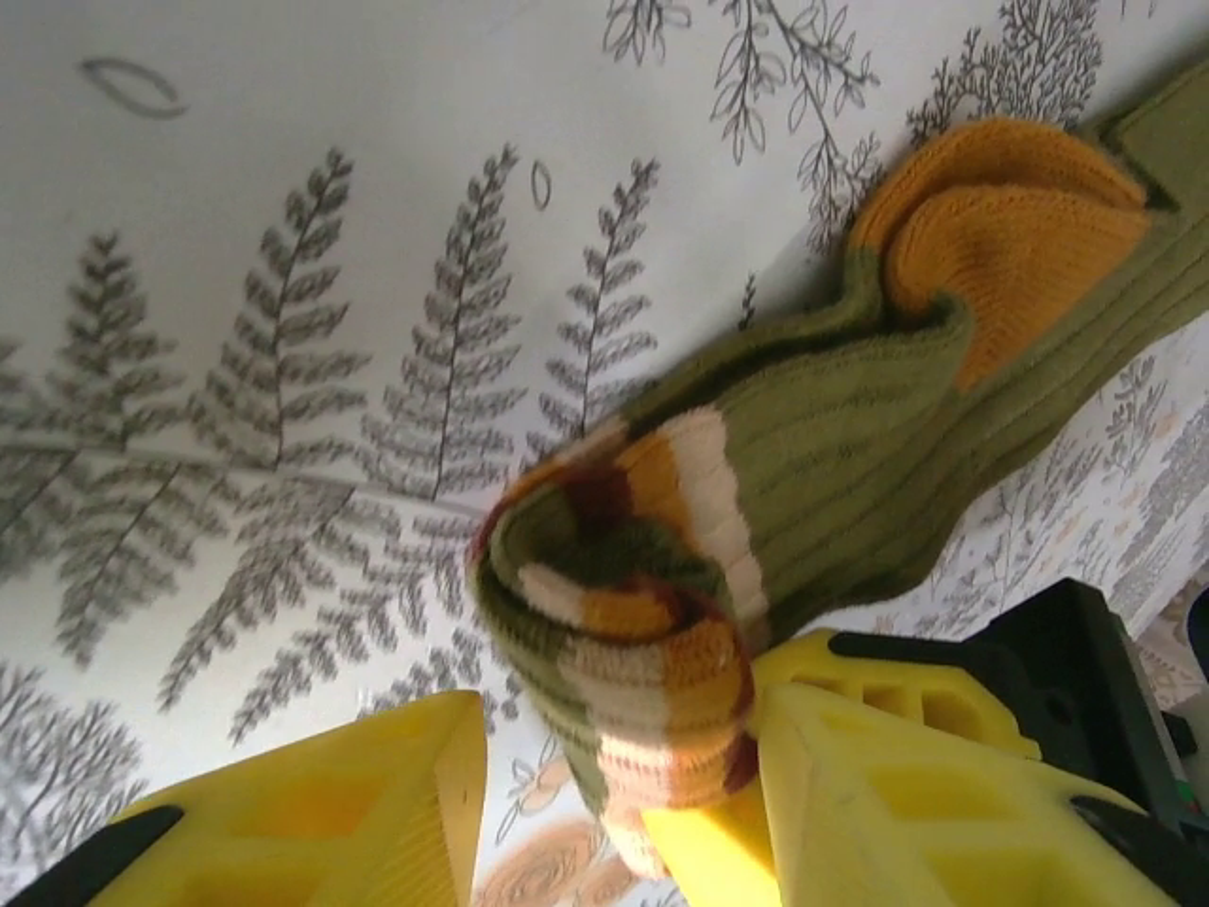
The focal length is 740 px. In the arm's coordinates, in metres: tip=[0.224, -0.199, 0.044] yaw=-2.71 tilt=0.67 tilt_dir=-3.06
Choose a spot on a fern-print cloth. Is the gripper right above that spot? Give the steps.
Fern-print cloth: pixel (337, 259)
Going straight down, the gripper lands at: (593, 687)
Offset right in the image ≈ -0.012 m
Offset up in the image ≈ 0.055 m
Image right, in the arm's axes = (cos(yaw), sin(yaw)) = (cos(-2.71), sin(-2.71)) = (-0.908, -0.418)
Image up, in the arm's axes = (-sin(yaw), cos(yaw)) = (0.418, -0.908)
Move = offset right · image right + offset up · image up = -0.012 · (-0.908, -0.418) + 0.055 · (0.418, -0.908) = (0.034, -0.045) m
New position = tip + move = (0.224, -0.199) + (0.034, -0.045) = (0.258, -0.244) m
Distance to move = √(0.034² + (-0.045)²) = 0.056 m
Lined up (within 0.02 m)? 0.056 ≥ 0.02, so no
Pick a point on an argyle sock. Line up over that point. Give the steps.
Argyle sock: pixel (790, 480)
Going straight down, the gripper lands at: (593, 687)
Offset right in the image ≈ 0.050 m
Offset up in the image ≈ 0.002 m
Image right, in the arm's axes = (cos(yaw), sin(yaw)) = (cos(-2.71), sin(-2.71)) = (-0.908, -0.418)
Image up, in the arm's axes = (-sin(yaw), cos(yaw)) = (0.418, -0.908)
Move = offset right · image right + offset up · image up = 0.050 · (-0.908, -0.418) + 0.002 · (0.418, -0.908) = (-0.045, -0.023) m
New position = tip + move = (0.224, -0.199) + (-0.045, -0.023) = (0.179, -0.222) m
Distance to move = √((-0.045)² + (-0.023)²) = 0.051 m
Lined up to begin with (within 0.02 m)? 0.051 ≥ 0.02, so no
